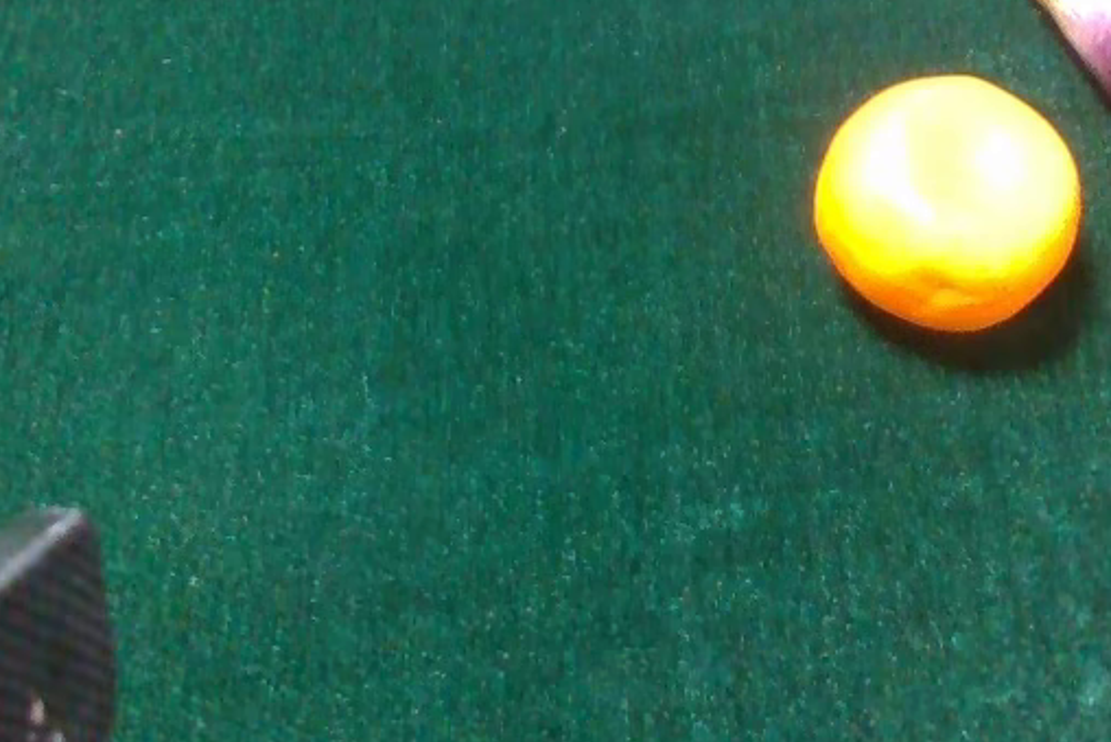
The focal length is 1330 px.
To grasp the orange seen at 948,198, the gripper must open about 2.4 inches.
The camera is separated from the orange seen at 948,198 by 11.9 inches.
